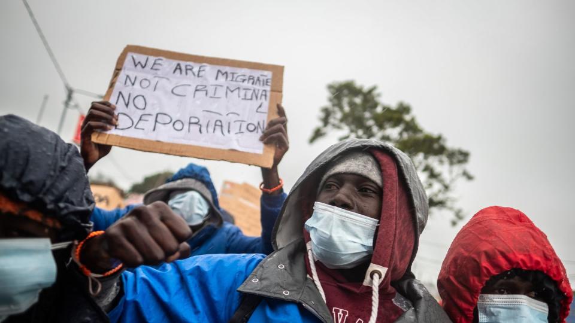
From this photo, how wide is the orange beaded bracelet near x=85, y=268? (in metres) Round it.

0.07 m

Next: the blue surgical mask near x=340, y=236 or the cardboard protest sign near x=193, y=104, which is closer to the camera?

the blue surgical mask

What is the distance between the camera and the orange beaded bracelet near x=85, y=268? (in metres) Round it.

0.45 m

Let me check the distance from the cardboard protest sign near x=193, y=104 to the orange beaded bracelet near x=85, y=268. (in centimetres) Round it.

48 cm

